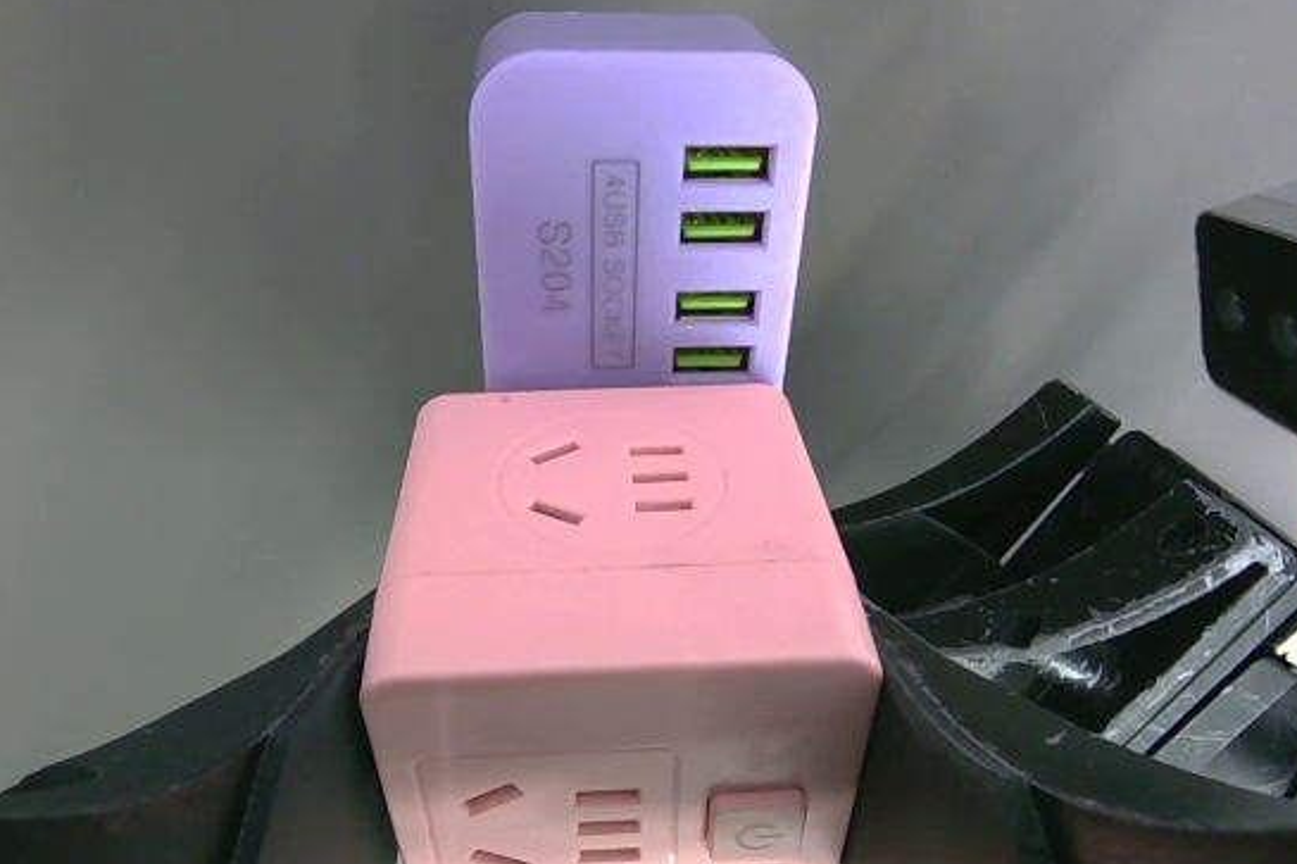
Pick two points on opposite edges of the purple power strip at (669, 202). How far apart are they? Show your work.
Actual size: about 4.7 cm
Endpoints: (474, 202), (805, 202)
Size in pixels = 805 - 474 = 331 px
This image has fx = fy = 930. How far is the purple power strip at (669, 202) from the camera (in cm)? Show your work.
Depth = focal length * actual size / size in pixels = 930 * 4.7 / 331 = 13.2 cm
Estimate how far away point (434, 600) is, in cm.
10.8
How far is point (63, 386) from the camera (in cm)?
19.7
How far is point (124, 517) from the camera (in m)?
0.211
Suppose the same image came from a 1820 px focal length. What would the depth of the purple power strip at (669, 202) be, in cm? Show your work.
Depth = focal length * actual size / size in pixels = 1820 * 4.7 / 331 = 25.8 cm
